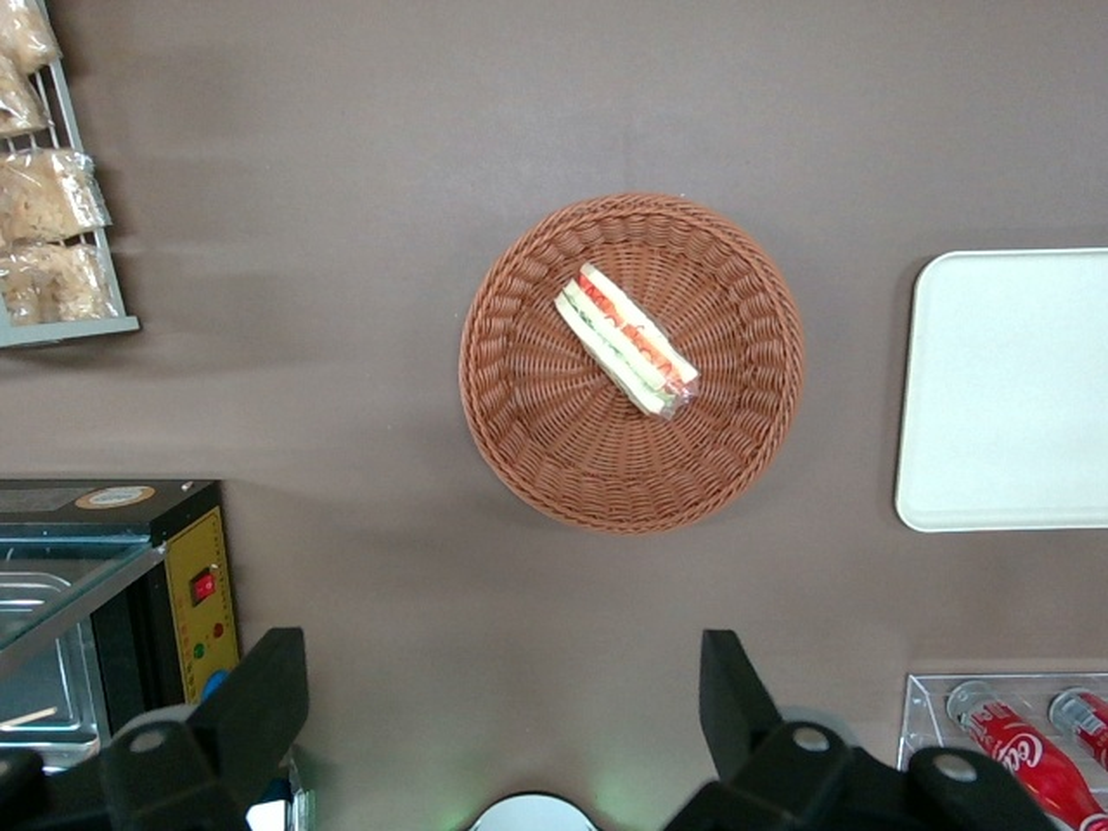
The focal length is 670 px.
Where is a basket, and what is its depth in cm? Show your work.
Position in the image: (518, 433)
Edges: (459, 363), (802, 363)
Size in pixels = 802 - 459 = 343 px
True size ~ 29.2 cm
Distance from the camera = focal length * true size / size in pixels = 670 * 29.2 / 343 = 57.0 cm
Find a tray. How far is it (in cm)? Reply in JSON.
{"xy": [1011, 390], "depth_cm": 62.8}
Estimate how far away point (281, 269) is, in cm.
61.1
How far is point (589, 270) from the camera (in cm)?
56.8
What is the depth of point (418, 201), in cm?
59.6
